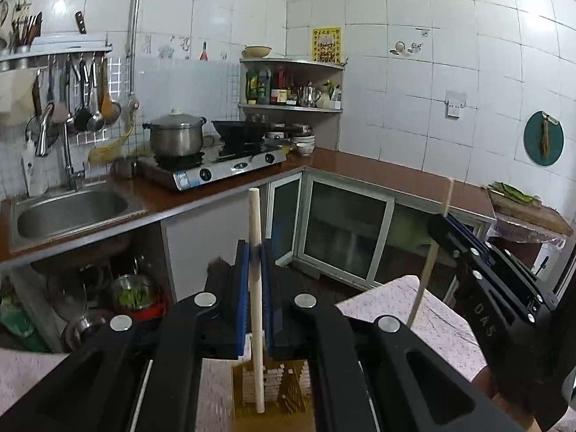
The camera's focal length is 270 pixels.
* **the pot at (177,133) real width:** 0.228 m
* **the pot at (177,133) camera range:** 1.091 m
